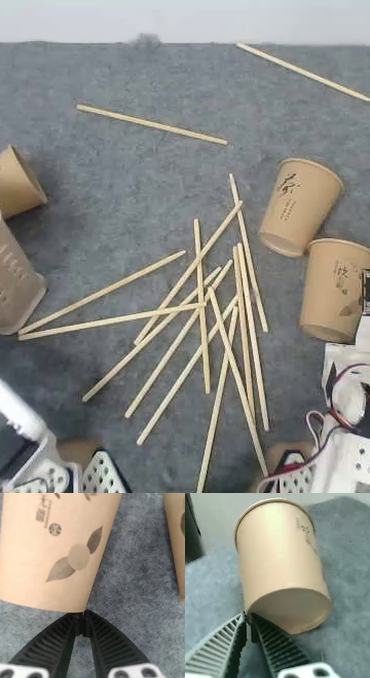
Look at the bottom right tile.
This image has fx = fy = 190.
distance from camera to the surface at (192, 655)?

About 8 cm

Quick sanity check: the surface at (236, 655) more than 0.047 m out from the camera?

Yes

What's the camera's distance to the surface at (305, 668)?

About 8 cm

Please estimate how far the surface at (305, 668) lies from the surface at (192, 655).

About 5 cm

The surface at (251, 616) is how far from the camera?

About 12 cm

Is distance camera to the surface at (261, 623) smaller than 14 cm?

Yes

